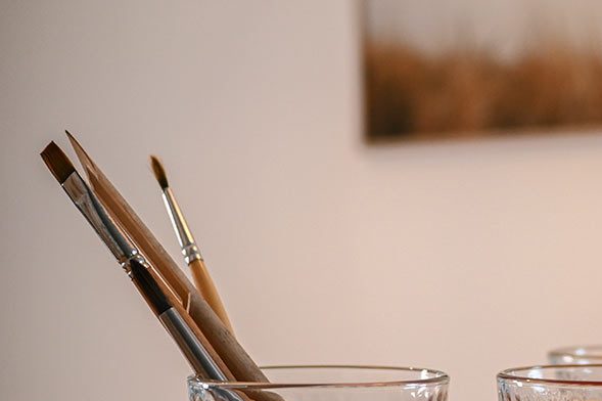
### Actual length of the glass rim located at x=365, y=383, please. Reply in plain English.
A ruler laid along the glass rim located at x=365, y=383 would read about 9 cm.

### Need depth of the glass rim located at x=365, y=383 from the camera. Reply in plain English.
The glass rim located at x=365, y=383 sits 57 cm from the camera.

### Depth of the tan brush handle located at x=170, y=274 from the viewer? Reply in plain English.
The tan brush handle located at x=170, y=274 has a depth from the camera of 57 cm.

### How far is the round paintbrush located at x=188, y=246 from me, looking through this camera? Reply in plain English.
The camera is separated from the round paintbrush located at x=188, y=246 by 60 cm.

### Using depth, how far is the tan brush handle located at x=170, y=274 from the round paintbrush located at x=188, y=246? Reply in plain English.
Going straight from the tan brush handle located at x=170, y=274 to the round paintbrush located at x=188, y=246 covers 3 cm.

